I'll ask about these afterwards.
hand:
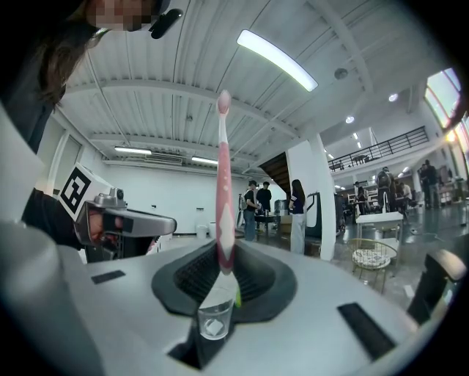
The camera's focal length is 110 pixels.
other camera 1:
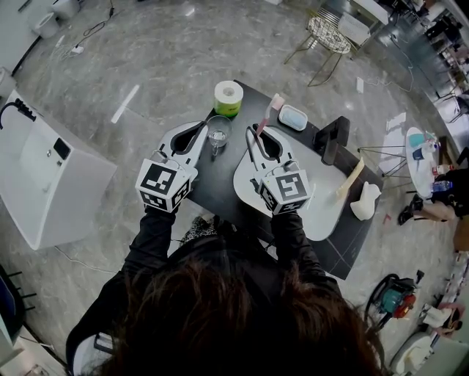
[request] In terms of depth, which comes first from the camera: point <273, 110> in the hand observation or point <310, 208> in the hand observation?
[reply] Point <273, 110> in the hand observation
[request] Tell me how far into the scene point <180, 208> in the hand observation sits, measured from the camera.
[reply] About 12.9 feet
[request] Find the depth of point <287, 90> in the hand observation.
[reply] About 4.4 feet
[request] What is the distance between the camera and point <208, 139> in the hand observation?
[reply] About 9.2 feet
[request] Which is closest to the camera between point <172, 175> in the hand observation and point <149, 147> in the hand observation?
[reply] Point <149, 147> in the hand observation
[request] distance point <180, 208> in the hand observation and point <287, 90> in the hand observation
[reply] About 14.8 feet
